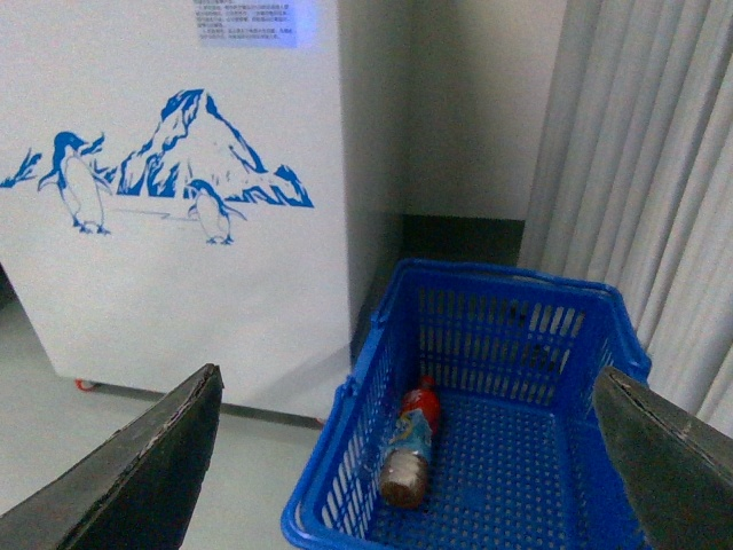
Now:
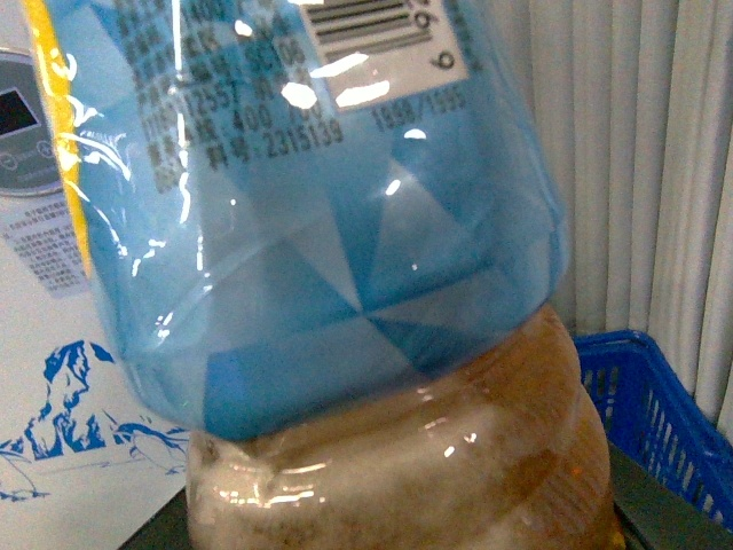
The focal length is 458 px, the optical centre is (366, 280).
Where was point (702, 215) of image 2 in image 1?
out of view
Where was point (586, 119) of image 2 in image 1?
[690, 106]
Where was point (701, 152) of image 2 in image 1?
out of view
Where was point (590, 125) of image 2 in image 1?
[692, 113]
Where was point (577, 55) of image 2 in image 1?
[707, 29]
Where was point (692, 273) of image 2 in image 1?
out of view
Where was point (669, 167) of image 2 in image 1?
out of view
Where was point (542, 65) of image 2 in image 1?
[658, 42]
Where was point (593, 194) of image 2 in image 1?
[667, 192]
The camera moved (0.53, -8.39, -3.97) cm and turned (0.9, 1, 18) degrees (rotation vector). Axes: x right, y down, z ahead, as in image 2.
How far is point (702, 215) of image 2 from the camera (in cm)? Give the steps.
Match in image 1: out of view, so can't triangulate
Depth by eye ≈ 40.9 cm
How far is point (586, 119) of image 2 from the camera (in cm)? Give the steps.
Match in image 1: (690, 106)
Lens distortion: small
Corrected for the turn = (690, 106) rotated by (-0.9, -1, -18) degrees = (609, 27)
Parallax in y = 27 - 119 = -92 px
Pixels from centre = 27 - 280 = -253 px
Depth = (focal length × move down - pixels from centre × move ahead) / parallax = (458 × (-8.39) - (-253) × (-3.97)) / (-92) = (-3842.62 - 1004.41) / (-92) = -4847.03 / (-92) = 52.7 cm
